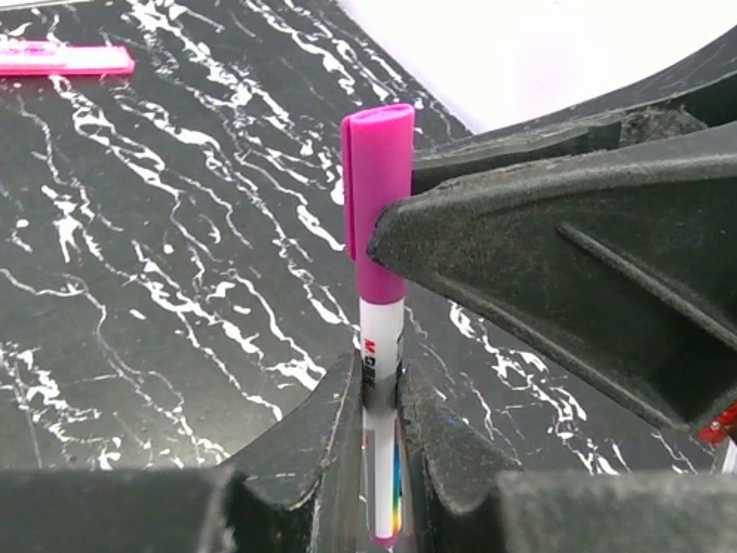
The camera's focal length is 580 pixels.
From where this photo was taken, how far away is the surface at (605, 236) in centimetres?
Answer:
Roughly 11.0 cm from the viewpoint.
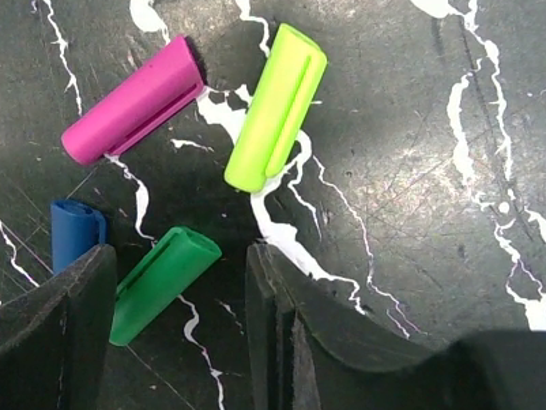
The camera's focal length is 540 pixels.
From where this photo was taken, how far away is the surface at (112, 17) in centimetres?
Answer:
Roughly 13.4 cm from the viewpoint.
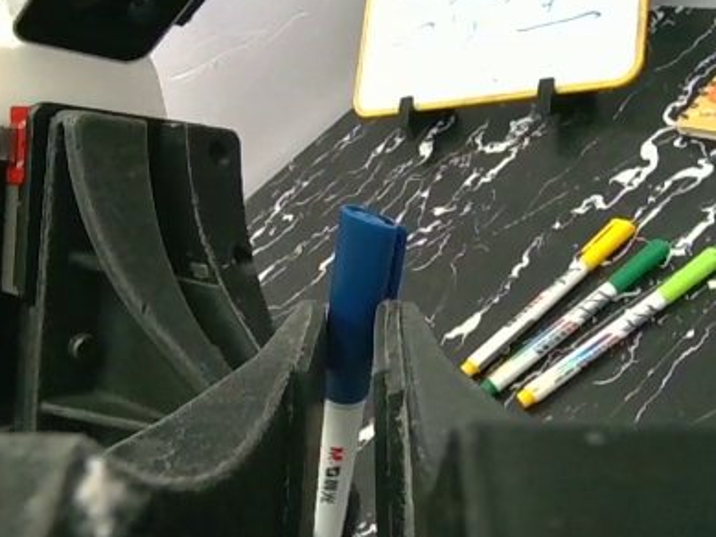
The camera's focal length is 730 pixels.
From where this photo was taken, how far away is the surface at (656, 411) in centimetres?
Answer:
Roughly 36.5 cm from the viewpoint.
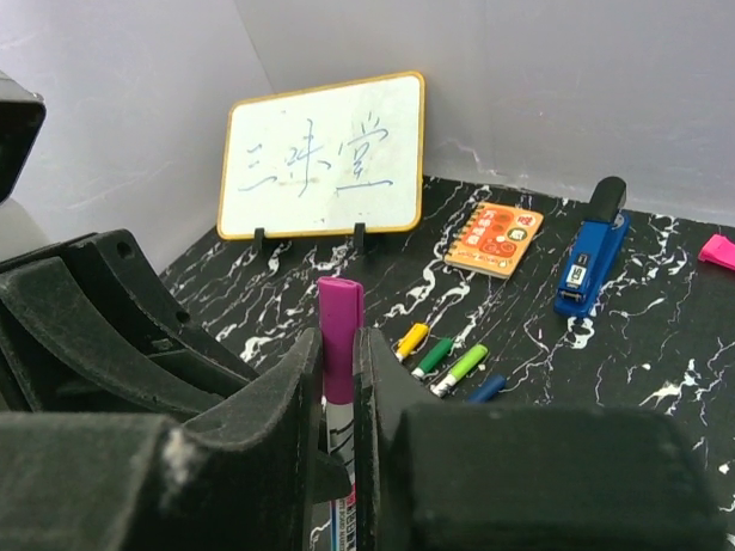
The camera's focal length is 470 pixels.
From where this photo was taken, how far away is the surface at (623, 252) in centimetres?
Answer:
Roughly 48.2 cm from the viewpoint.
